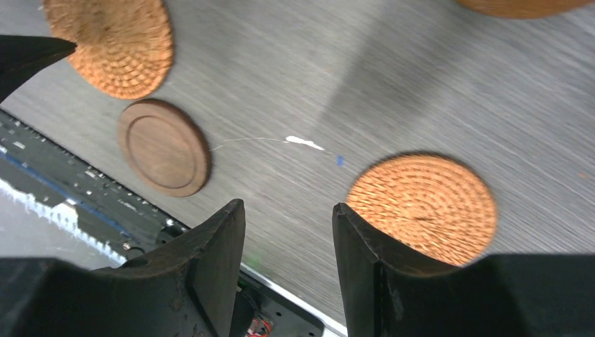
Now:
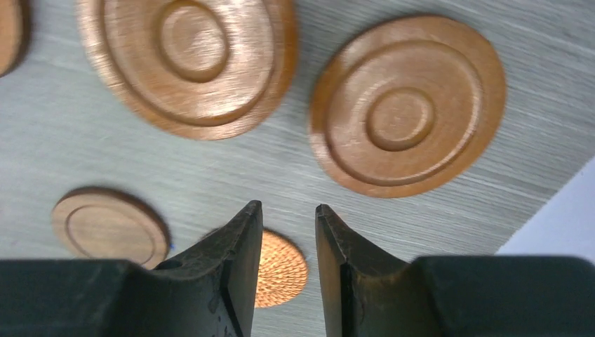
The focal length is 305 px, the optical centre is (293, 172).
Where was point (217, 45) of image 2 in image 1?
out of view
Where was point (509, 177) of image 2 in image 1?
out of view
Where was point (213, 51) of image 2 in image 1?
out of view
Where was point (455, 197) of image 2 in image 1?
out of view
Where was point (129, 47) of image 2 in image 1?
out of view
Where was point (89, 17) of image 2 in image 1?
out of view
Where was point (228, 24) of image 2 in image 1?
out of view
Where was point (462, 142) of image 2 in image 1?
out of view
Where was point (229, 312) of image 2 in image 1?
on the gripper
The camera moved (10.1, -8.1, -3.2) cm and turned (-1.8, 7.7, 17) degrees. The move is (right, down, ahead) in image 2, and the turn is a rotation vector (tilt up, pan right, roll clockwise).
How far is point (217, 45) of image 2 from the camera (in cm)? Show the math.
Same point in image 1: out of view, so can't triangulate
Estimated depth ≈ 15.6 cm
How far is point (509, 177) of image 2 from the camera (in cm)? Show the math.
Same point in image 1: out of view, so can't triangulate
Estimated depth ≈ 20.4 cm
